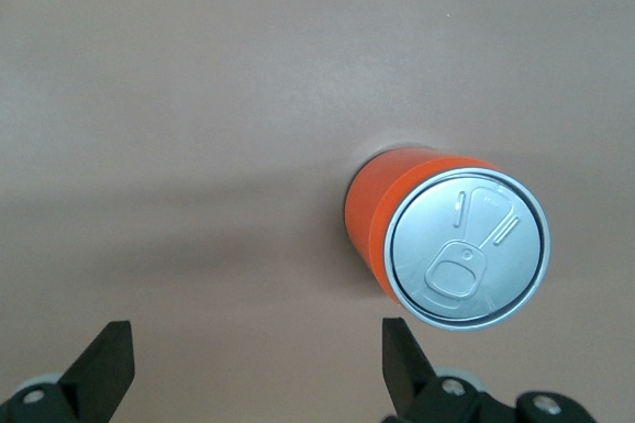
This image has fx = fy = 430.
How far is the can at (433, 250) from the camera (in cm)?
42.5
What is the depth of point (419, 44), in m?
0.590
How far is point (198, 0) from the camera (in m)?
0.581
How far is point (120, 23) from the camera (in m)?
0.583
